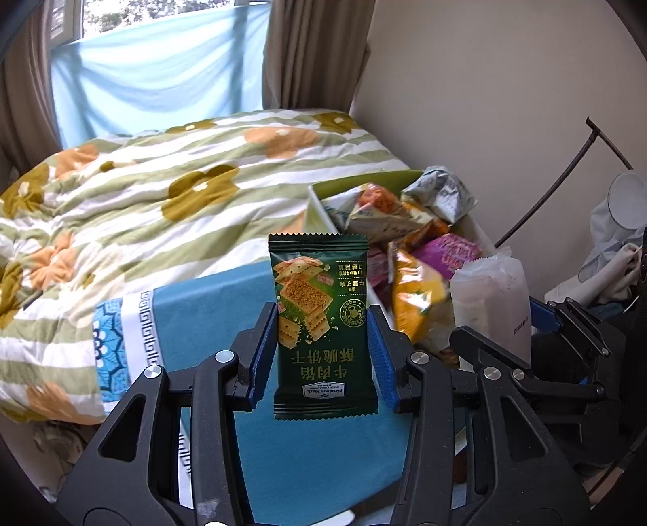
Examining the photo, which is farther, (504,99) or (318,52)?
(318,52)

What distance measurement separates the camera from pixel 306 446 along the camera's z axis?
0.763ft

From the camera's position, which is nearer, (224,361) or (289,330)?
(224,361)

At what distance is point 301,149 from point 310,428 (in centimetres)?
86.3

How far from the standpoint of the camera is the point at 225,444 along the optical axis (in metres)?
0.04

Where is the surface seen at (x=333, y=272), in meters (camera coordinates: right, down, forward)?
(0.005, 0.012, 0.116)

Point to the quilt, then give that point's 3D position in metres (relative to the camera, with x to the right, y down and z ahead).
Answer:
(162, 182), at (-0.516, -0.208, 0.660)

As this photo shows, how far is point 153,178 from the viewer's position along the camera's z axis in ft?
2.16

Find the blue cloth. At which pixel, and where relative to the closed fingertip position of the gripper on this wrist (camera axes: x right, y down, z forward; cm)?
[218,316], offset (-14.6, 6.1, 18.8)

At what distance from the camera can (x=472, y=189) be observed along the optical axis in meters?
0.82

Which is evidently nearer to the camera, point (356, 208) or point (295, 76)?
point (356, 208)

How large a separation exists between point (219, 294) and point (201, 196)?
1.395ft

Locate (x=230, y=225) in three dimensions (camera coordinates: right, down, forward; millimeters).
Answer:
(-235, -55, 600)

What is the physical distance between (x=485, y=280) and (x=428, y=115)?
101.9 cm

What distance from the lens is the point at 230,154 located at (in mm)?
768

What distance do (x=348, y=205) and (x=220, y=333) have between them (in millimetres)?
243

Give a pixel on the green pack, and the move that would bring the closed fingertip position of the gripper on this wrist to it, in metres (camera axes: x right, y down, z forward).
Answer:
(322,324), offset (0.000, 0.000, -0.021)

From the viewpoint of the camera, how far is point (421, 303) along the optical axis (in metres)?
0.20

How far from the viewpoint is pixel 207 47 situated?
2.708 feet

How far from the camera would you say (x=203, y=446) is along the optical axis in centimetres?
4.0
